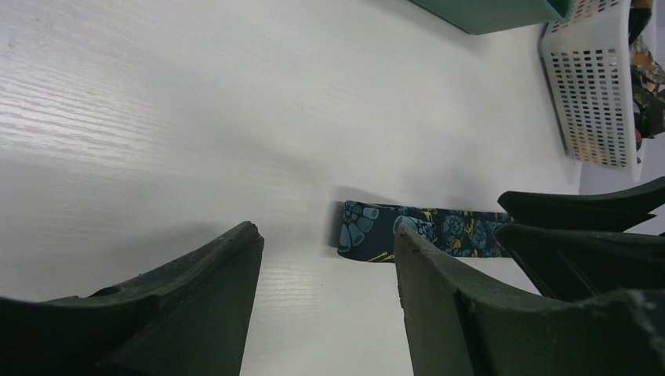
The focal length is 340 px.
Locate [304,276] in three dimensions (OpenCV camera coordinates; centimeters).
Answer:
(-2.1, 5.5, 22.2)

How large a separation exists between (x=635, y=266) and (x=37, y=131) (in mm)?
299

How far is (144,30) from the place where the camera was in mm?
149

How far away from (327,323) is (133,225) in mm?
143

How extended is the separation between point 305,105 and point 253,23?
0.177 feet

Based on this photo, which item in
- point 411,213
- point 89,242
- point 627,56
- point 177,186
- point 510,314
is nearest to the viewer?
point 510,314

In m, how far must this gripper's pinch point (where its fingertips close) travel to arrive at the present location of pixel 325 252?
0.09

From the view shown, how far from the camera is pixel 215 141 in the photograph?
0.17 meters

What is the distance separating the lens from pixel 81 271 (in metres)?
0.14

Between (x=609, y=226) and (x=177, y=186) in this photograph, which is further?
(x=609, y=226)

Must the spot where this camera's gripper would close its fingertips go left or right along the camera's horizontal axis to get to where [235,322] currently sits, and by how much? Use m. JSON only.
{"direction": "left", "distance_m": 0.029}

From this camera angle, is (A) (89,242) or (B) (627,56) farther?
(B) (627,56)

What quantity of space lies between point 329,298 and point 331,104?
0.13 meters

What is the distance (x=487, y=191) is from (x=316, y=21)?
0.965ft

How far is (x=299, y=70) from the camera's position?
0.683ft

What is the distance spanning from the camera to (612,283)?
201 mm

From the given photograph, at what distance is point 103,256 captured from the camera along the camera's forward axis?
0.473ft

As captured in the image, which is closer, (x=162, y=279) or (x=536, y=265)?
(x=162, y=279)

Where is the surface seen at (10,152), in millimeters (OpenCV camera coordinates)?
(-119, -14, 123)

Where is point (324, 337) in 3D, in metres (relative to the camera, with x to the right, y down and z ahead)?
(-0.009, 0.102, 0.237)

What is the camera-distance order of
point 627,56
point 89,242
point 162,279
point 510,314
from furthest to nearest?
point 627,56
point 89,242
point 162,279
point 510,314

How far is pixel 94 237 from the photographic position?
0.14 meters

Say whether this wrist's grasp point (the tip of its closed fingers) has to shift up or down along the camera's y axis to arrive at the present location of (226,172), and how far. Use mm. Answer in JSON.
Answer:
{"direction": "up", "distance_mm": 27}

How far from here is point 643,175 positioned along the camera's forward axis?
681 millimetres

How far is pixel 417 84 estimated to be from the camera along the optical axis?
0.29 metres

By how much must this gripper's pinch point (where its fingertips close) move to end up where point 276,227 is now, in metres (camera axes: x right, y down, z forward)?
(-0.032, 0.005, 0.055)
